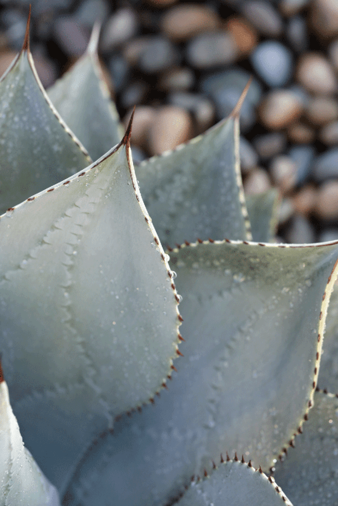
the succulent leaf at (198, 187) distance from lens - 17 inches.
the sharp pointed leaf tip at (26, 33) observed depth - 14 inches.
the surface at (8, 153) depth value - 16 inches.
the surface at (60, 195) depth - 13 inches.
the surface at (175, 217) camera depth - 17 inches.
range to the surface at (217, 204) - 17 inches.
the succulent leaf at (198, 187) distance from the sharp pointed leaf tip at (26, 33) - 5 inches.
